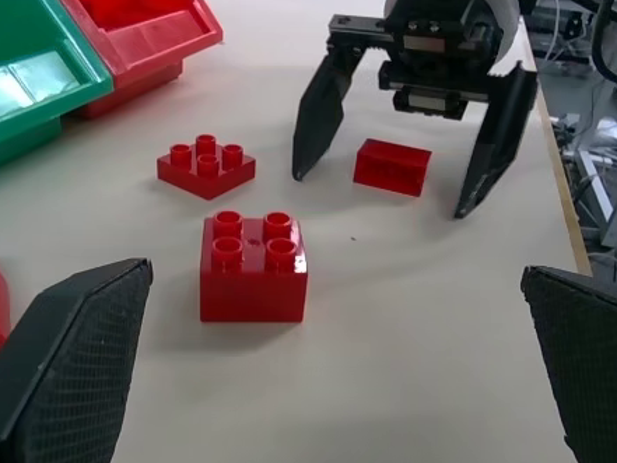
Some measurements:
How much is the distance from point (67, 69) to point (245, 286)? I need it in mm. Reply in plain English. In the real scene, point (67, 69) and point (245, 286) are separated by 156 mm, point to point.
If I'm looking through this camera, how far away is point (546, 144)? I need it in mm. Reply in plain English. The picture puts point (546, 144) at a depth of 317 mm.
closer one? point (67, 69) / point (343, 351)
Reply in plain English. For point (67, 69) versus point (343, 351), closer to the camera is point (343, 351).
